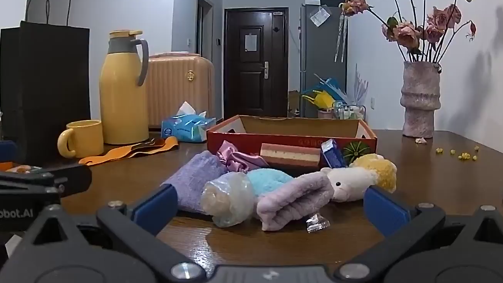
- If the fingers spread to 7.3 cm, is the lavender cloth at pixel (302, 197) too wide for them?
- No
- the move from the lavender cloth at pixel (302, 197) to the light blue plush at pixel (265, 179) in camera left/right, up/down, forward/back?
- Left: 4.5 cm / up: 0.9 cm / forward: 6.5 cm
